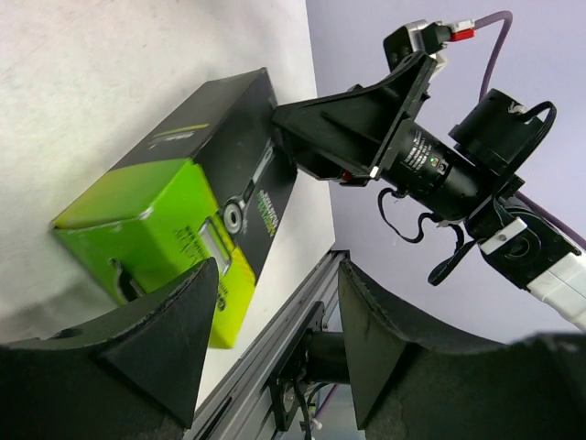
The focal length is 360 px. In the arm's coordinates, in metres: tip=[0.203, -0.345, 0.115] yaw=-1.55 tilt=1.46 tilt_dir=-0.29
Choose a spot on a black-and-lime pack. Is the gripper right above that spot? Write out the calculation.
Black-and-lime pack: at (200, 192)
Going straight down, the gripper lands at: (123, 276)
Error right in the picture ≈ 0.006 m
Error up in the picture ≈ 0.042 m
Picture right, in the arm's axes = (cos(yaw), sin(yaw)) = (cos(-1.55), sin(-1.55)) = (0.021, -1.000)
Picture up, in the arm's axes = (-sin(yaw), cos(yaw)) = (1.000, 0.021)
Move = error right × picture right + error up × picture up = 0.006 × (0.021, -1.000) + 0.042 × (1.000, 0.021) = (0.042, -0.005) m
New position = tip + move = (0.203, -0.345) + (0.042, -0.005) = (0.245, -0.350) m
Length of the move = √(0.042² + (-0.005)²) = 0.042 m
Lined up (within 0.02 m)? 0.042 ≥ 0.02, so no
